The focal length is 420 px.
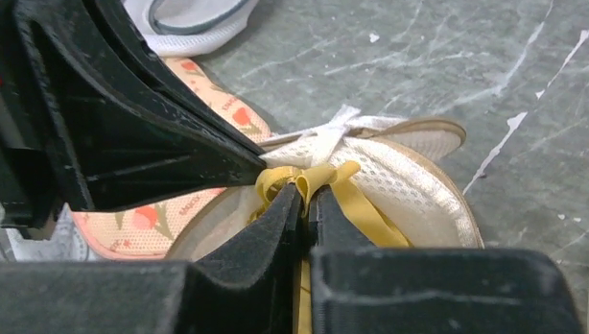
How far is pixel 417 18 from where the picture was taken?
0.44 metres

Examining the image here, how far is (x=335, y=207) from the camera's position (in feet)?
0.37

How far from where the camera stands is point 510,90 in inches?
14.49

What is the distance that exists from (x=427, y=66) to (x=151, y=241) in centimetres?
30.8

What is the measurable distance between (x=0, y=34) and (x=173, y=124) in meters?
0.07

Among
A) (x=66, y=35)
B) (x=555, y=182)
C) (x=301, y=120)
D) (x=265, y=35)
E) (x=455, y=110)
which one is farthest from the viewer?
(x=265, y=35)

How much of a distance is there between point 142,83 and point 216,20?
350mm

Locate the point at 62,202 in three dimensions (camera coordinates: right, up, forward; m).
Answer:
(-0.098, -0.015, 0.184)

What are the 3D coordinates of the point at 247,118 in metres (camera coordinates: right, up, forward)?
(-0.045, 0.047, 0.408)

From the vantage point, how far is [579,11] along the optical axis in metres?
0.38

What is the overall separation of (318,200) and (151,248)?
11.03 inches

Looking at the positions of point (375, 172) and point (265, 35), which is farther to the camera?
point (265, 35)

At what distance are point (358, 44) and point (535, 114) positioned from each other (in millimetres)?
198

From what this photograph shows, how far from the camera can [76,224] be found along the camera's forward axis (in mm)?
404

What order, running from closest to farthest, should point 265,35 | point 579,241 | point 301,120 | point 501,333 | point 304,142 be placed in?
1. point 501,333
2. point 304,142
3. point 579,241
4. point 301,120
5. point 265,35

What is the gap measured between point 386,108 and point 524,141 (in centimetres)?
12.8

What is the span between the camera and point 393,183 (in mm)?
188

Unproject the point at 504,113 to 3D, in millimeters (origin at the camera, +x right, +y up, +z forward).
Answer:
(190, 48, 360)

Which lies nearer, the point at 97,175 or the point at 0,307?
the point at 0,307

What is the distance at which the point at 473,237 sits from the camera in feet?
0.59

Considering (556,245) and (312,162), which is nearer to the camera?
(312,162)

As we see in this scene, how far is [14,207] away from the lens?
16.9 cm

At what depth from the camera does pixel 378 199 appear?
190 mm
